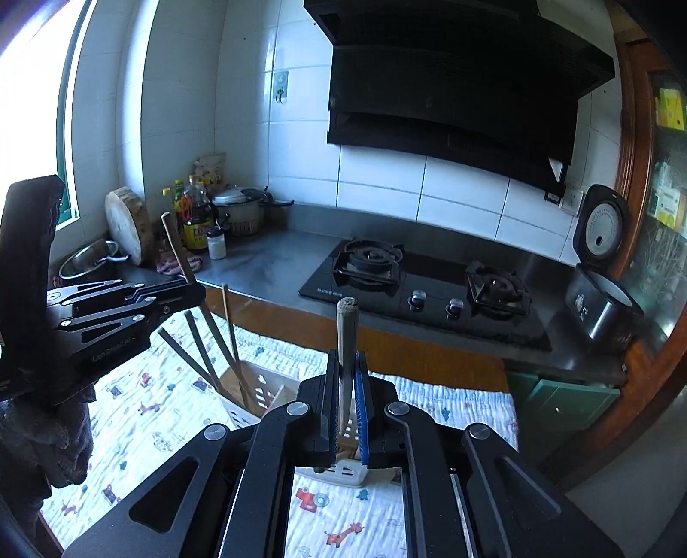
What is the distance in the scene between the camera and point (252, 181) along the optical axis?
1.092 m

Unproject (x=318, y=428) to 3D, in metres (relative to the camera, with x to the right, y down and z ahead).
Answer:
(-0.007, 0.042, 0.074)

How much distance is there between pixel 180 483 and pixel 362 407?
0.064m

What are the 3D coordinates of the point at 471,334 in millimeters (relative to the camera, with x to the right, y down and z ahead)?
(329, 108, 616)

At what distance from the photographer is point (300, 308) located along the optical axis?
2.163 ft

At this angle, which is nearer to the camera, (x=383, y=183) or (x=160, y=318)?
(x=160, y=318)

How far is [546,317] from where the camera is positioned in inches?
27.03

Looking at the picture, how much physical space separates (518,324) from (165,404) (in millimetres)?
892

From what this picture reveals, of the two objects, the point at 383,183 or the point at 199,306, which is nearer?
the point at 199,306

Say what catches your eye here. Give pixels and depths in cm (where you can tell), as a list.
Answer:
- pot [238,210]: 93.9 cm
- holder [266,393]
- round board [127,223]: 65.4 cm

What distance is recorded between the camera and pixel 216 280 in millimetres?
741

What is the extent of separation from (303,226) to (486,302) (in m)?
0.779

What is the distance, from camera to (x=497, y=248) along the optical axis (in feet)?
2.928

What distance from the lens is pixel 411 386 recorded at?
17.77 inches

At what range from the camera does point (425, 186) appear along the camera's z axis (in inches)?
35.31

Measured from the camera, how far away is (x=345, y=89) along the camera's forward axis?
707mm

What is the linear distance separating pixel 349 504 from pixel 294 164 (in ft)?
3.655

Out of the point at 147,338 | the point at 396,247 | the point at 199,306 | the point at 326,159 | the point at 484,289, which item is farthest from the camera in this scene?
the point at 326,159
